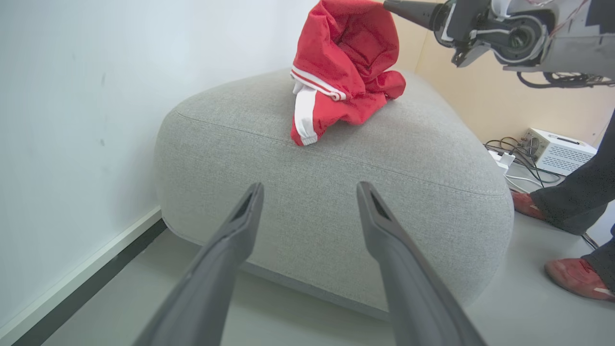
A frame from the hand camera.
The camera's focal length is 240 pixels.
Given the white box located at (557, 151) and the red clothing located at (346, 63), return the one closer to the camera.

The red clothing

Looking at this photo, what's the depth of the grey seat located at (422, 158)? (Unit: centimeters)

31.3cm

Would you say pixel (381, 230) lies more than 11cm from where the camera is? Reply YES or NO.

NO

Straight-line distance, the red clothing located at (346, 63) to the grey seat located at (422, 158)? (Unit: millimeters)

165mm

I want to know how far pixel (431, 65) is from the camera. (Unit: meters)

1.243m

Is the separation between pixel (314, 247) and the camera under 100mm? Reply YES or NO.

NO

